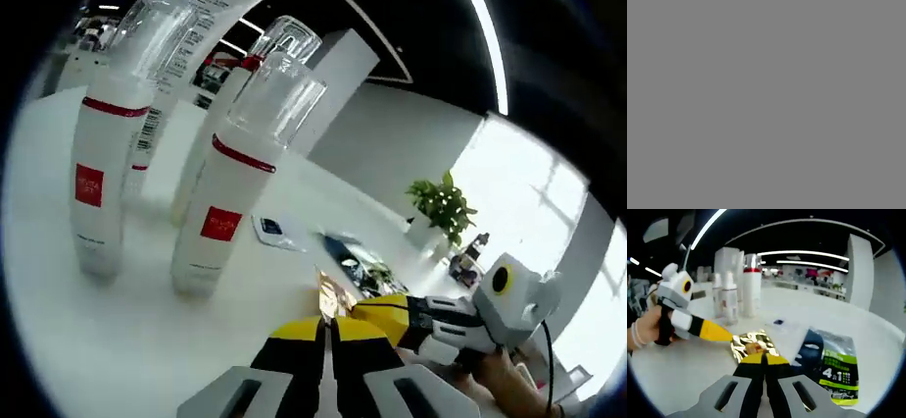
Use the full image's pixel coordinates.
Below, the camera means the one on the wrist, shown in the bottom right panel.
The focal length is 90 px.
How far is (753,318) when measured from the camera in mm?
248

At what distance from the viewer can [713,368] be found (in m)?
0.095

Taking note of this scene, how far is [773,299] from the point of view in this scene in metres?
0.460

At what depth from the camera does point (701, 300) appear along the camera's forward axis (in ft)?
1.379

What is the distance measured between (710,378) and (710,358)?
0.118 ft

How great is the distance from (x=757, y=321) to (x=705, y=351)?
0.471 ft

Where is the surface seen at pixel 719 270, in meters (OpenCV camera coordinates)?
(-1.949, -1.824, 3.308)

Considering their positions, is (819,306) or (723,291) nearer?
(723,291)

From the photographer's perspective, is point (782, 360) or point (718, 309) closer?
point (782, 360)

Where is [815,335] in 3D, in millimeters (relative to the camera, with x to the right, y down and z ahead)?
(106, 46, 172)

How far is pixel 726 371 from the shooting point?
9.6cm

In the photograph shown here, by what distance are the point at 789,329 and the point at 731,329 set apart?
127mm

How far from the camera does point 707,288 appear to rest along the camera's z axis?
1.586 meters

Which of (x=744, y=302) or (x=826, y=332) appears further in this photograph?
(x=744, y=302)

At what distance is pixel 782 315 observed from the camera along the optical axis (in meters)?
0.270

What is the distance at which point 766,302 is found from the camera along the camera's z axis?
0.395 m

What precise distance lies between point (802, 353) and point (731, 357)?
11.1cm
